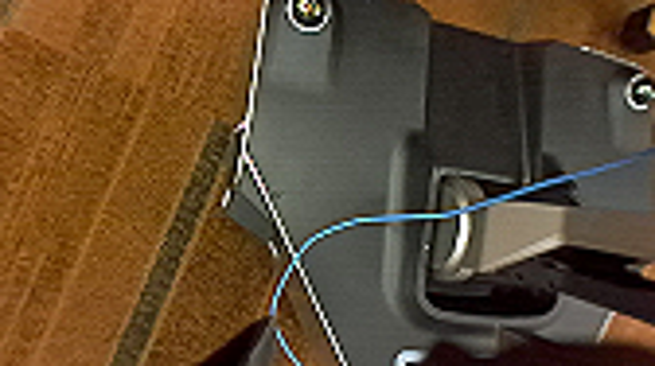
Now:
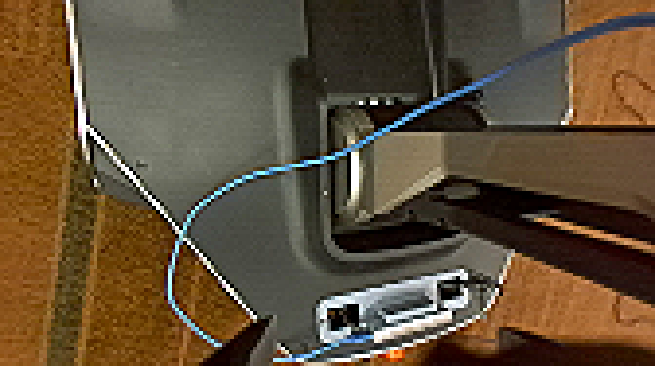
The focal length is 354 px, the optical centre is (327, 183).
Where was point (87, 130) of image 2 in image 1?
[245, 159]
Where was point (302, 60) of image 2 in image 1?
[418, 132]
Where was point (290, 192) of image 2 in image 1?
[392, 241]
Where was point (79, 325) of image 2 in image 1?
[148, 334]
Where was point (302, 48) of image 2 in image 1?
[419, 123]
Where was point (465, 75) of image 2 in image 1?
[557, 168]
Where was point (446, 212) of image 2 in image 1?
[556, 277]
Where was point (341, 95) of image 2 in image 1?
[445, 166]
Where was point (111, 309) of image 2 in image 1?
[179, 328]
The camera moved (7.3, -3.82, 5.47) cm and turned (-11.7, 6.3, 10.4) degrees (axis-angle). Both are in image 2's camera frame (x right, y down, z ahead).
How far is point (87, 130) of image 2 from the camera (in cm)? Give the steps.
In image 1: (245, 159)
Lens distortion: small
With the camera's turn undone = (245, 159) rotated by (11.7, -6.3, -10.4) degrees = (189, 103)
Parallax in x = 189 − 87 = 102 px
Pixels from centre = 189 − 327 = -138 px
Depth = (focal length × move right − pixels from centre × move ahead) ÷ parallax = (354 × 7.3 − (-138) × 5.47) ÷ 102 = (2584.2 − (-754.86)) ÷ 102 = 3339.06 ÷ 102 = 32.7 cm
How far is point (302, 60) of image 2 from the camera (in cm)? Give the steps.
In image 1: (418, 132)
Lens distortion: small
With the camera's turn undone = (418, 132) rotated by (11.7, -6.3, -10.4) degrees = (364, 44)
Parallax in x = 364 − 302 = 62 px
Pixels from centre = 364 − 327 = 37 px
Depth = (focal length × move right − pixels from centre × move ahead) ÷ parallax = (354 × 7.3 − 37 × 5.47) ÷ 62 = (2584.2 − 202.39) ÷ 62 = 2381.81 ÷ 62 = 38.4 cm
